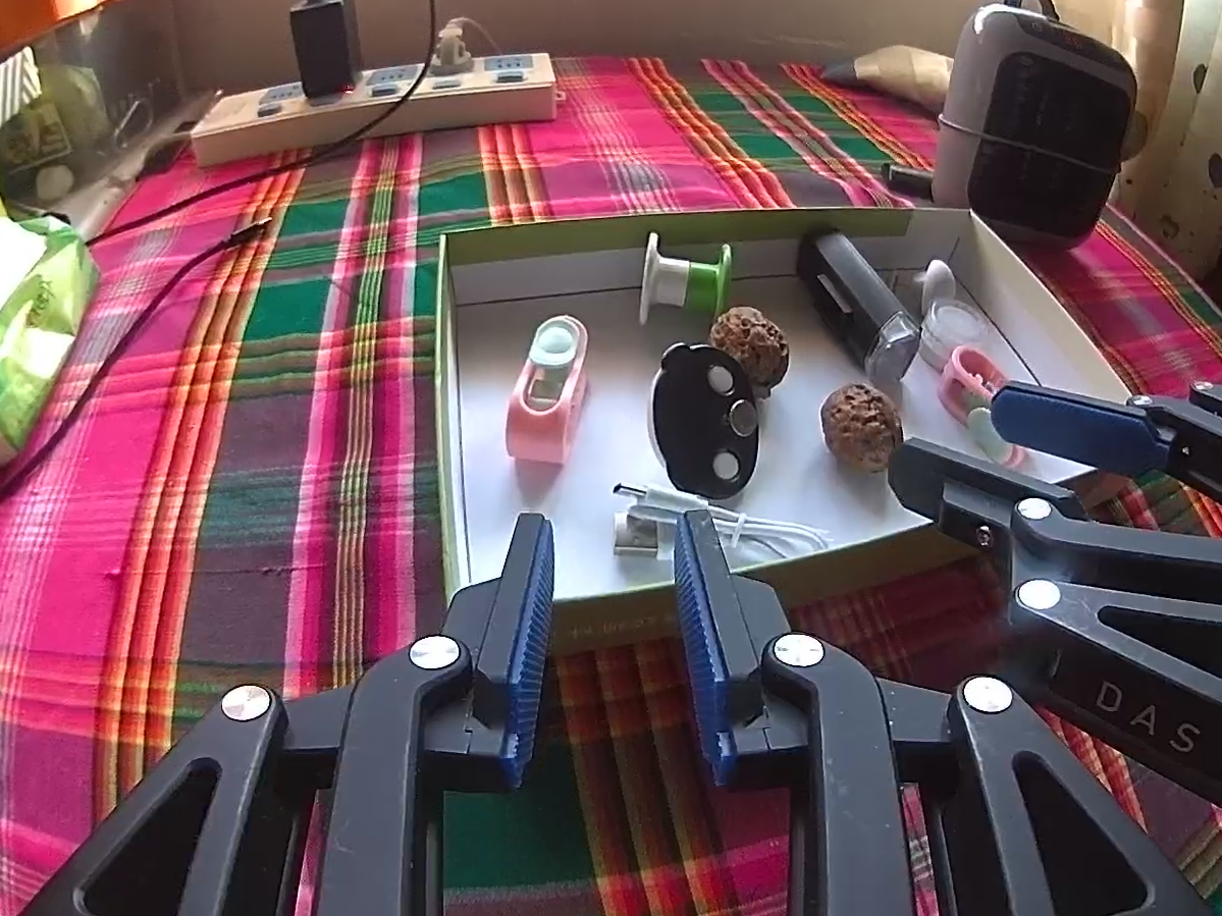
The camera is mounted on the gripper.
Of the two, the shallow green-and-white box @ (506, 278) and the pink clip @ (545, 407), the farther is the shallow green-and-white box.
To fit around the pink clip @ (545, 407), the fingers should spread 21 mm.
